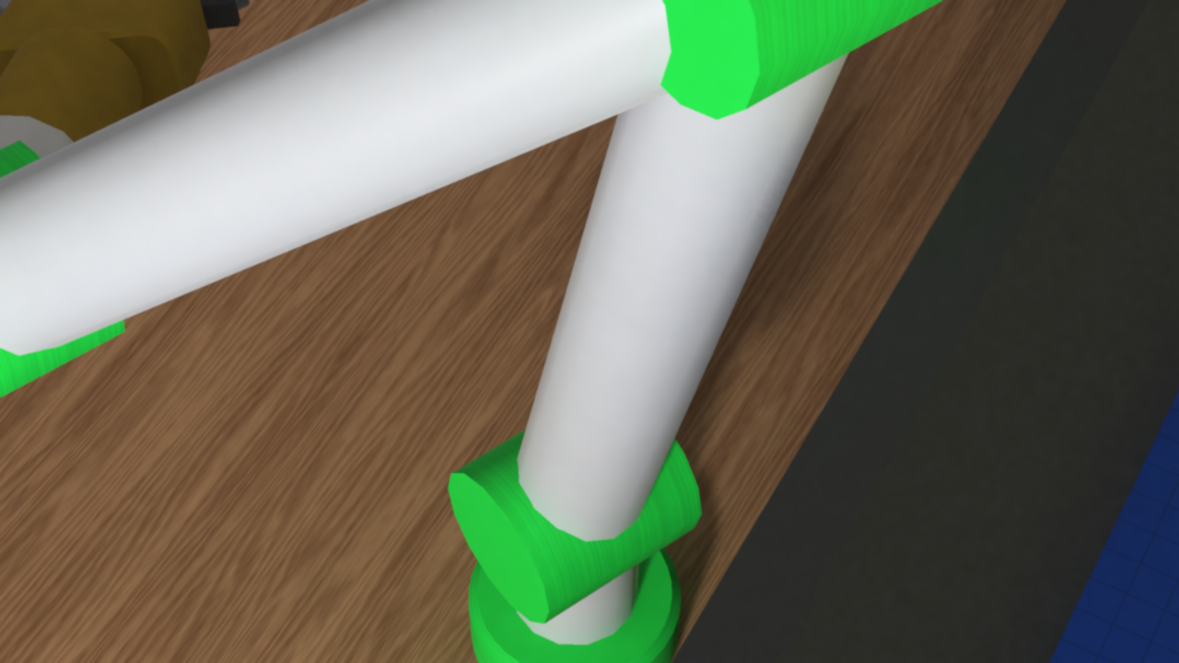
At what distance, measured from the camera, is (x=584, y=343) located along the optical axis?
2.285 ft

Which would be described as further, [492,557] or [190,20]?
[492,557]

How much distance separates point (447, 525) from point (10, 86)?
0.328 meters

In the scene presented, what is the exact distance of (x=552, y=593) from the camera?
830 mm

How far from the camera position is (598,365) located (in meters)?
0.700

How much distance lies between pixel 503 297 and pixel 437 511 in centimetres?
12.9

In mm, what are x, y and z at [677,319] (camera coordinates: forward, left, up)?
(658, -27, 4)

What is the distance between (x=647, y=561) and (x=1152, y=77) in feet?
1.141

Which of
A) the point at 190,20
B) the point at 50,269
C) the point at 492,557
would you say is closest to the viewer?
the point at 50,269

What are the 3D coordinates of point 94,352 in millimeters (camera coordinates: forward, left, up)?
(1042, 242, -10)

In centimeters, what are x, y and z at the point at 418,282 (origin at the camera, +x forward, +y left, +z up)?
(107.0, 8.6, 2.5)

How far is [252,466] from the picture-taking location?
1002 mm

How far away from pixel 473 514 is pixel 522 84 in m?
0.346

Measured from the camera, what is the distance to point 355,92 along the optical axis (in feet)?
1.831

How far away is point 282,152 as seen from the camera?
0.573 m

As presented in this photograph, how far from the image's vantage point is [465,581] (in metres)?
0.964

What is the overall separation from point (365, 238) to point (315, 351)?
74 millimetres

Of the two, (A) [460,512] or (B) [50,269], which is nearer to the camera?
(B) [50,269]

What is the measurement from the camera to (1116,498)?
5.328 ft

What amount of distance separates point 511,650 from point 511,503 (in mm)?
106

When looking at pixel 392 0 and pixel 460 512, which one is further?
pixel 460 512

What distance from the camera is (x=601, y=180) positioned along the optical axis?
0.640m

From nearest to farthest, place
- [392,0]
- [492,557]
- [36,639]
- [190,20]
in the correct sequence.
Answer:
[392,0]
[190,20]
[492,557]
[36,639]
